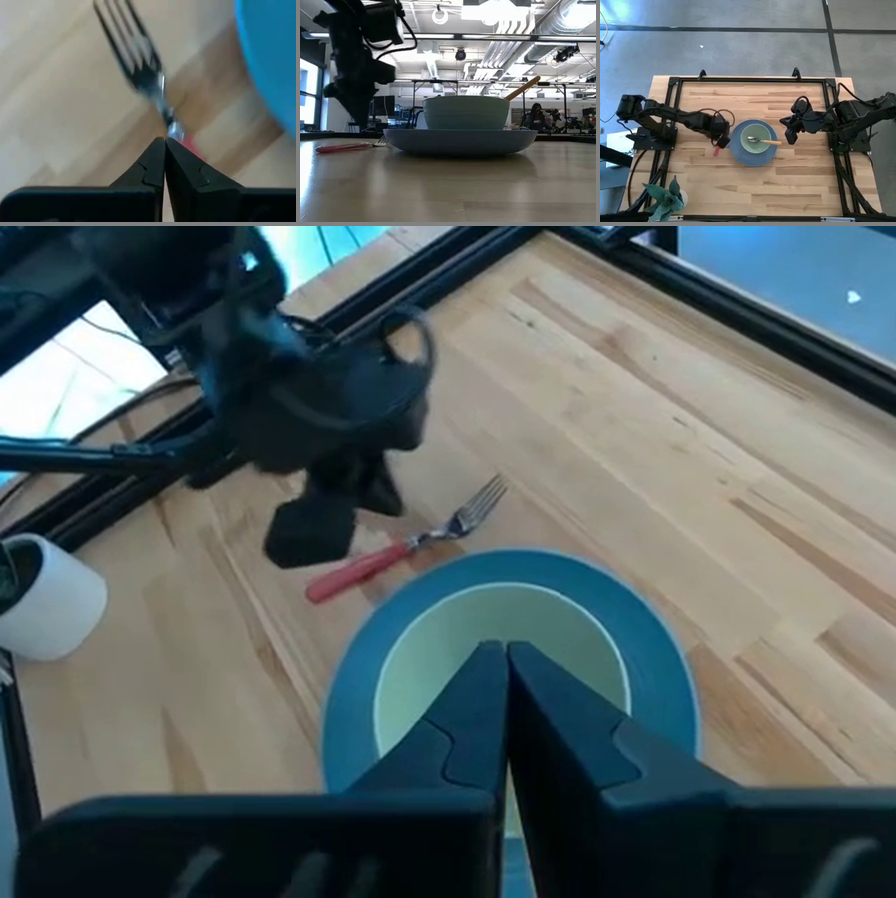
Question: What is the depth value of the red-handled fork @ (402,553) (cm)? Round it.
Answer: Roughly 52 centimetres from the viewpoint.

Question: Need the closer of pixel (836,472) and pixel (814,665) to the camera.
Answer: Pixel (814,665) is the nearer one.

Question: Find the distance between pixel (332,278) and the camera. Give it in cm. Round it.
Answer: 76 centimetres.

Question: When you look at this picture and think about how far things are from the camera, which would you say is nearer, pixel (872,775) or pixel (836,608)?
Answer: Pixel (872,775) is the nearer one.

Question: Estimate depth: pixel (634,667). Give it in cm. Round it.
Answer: I'd say 40 centimetres.

